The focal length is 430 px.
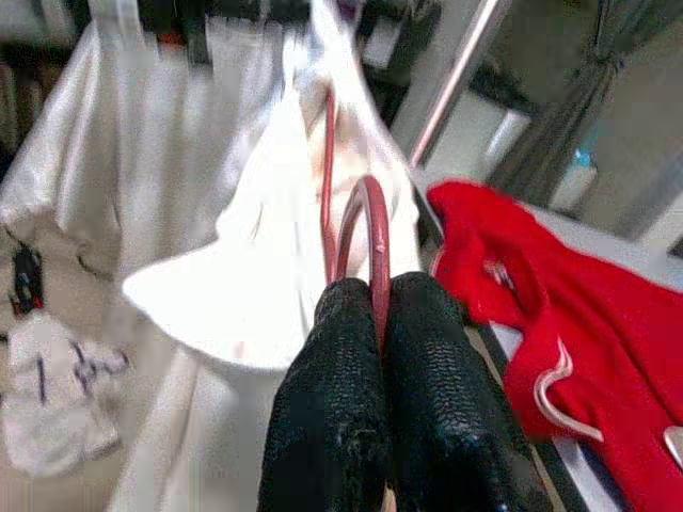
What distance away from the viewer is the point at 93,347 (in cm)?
102.9

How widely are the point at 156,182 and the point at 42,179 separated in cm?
15.8

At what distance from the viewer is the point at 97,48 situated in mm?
504

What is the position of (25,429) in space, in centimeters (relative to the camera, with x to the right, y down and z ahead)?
(-63.8, 35.8, 86.3)

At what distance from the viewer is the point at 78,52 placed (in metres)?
0.511

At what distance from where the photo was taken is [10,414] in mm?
879

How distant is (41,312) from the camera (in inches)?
43.44

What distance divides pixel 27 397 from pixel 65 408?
8.8cm

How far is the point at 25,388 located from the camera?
92.5 centimetres

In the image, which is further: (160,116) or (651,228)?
(651,228)

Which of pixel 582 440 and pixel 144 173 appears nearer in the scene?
pixel 582 440

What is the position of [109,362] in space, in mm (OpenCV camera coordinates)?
(-548, 261, 1008)

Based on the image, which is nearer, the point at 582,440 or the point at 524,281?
the point at 582,440

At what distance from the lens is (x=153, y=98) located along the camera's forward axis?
0.599m

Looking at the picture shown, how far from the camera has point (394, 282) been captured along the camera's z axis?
0.285 feet

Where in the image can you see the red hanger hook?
(379,220)

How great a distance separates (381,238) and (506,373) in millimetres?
304

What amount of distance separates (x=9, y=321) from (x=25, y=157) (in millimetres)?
737
